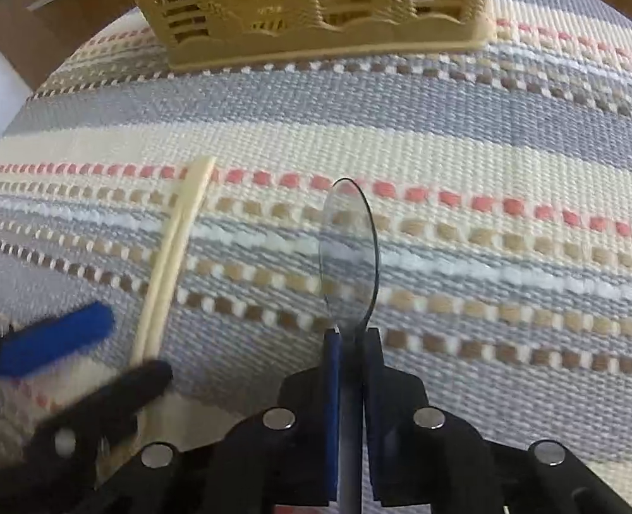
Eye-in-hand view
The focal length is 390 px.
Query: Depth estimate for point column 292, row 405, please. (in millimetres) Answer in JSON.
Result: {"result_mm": 88}
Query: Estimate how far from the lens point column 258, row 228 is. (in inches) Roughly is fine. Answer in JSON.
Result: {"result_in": 6}
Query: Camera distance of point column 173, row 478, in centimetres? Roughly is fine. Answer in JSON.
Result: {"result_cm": 6}
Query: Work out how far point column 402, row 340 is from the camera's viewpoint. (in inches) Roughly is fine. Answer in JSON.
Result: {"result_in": 5}
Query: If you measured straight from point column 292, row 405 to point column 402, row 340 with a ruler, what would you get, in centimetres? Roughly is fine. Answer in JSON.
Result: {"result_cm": 5}
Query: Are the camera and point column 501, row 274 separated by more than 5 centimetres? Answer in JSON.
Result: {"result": true}
